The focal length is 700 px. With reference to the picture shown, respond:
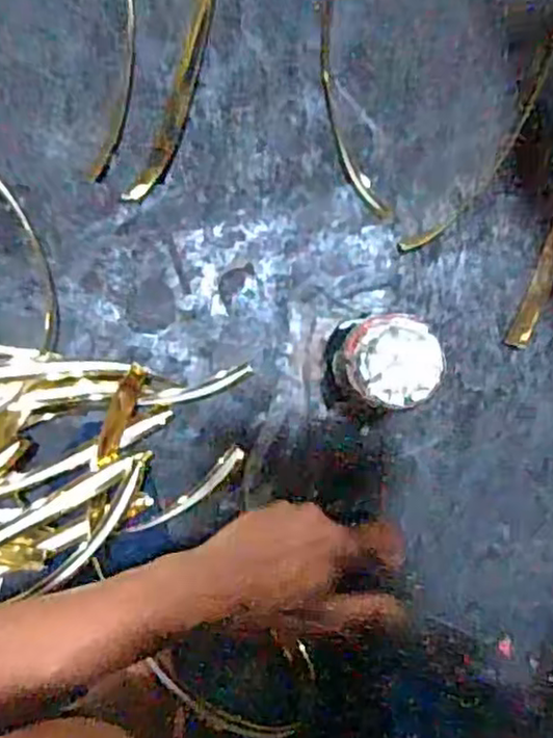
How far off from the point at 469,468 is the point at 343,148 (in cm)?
25.6

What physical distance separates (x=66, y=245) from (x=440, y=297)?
0.912 feet

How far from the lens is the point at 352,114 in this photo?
533mm

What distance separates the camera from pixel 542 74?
20.58 inches

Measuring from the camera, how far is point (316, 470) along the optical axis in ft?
1.73

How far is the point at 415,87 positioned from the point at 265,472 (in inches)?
11.70

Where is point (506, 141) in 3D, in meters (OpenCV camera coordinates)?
(0.163, -0.158, 0.532)

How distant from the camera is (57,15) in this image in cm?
52.4

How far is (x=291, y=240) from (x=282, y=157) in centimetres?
6.0

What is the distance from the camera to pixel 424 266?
21.41 inches

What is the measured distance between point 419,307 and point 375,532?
175 millimetres

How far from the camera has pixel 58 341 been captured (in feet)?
1.67

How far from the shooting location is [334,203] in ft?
1.73

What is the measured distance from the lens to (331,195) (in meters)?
0.53

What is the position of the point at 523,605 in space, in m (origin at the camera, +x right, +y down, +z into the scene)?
(0.192, 0.186, 0.539)

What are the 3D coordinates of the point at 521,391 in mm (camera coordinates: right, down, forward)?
(182, 19, 535)

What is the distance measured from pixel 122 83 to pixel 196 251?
130 millimetres

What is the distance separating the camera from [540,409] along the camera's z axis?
53.6 cm
